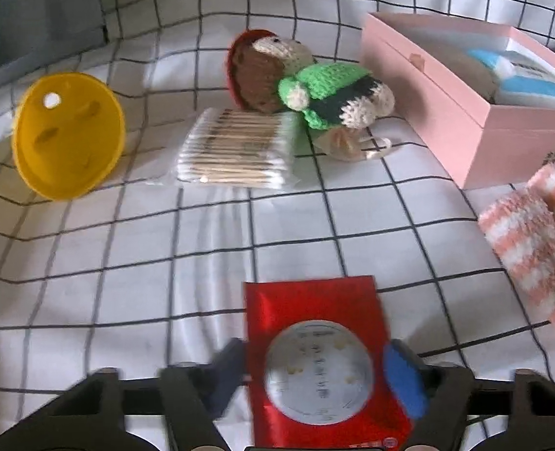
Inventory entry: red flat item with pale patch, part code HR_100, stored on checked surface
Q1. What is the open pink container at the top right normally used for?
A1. Holding or storing things

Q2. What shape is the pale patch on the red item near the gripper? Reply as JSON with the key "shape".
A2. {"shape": "circle"}

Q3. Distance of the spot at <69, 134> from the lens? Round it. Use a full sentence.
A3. The image puts the spot at <69, 134> at a depth of 10 inches.

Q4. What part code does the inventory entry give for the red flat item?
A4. HR_100

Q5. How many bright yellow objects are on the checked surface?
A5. One

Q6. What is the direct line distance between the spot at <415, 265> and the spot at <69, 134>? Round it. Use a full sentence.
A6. The vector from the spot at <415, 265> to the spot at <69, 134> has a length of 11 inches.

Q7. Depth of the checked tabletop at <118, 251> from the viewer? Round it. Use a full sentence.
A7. The image puts the checked tabletop at <118, 251> at a depth of 8 inches.

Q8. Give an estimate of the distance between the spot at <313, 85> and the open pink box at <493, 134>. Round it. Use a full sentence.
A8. The actual distance between the spot at <313, 85> and the open pink box at <493, 134> is close to 5 inches.

